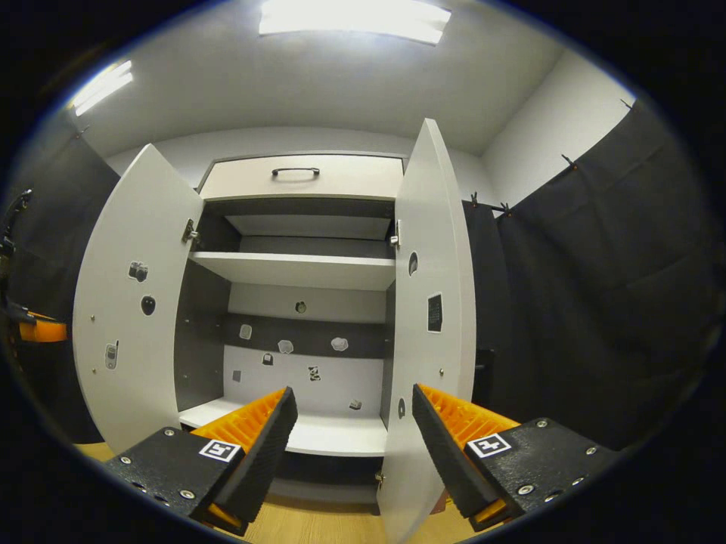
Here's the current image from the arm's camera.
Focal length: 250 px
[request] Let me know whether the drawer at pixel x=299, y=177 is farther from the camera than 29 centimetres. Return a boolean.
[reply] true
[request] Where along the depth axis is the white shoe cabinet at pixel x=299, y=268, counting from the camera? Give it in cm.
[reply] Roughly 53 centimetres.
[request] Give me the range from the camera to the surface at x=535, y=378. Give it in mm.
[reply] That's 736 millimetres.
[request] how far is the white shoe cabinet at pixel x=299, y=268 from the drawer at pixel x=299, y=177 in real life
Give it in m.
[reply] I get 0.26 metres.
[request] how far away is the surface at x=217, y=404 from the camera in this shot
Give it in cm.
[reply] That's 52 centimetres.
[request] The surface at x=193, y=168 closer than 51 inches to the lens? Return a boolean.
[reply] false
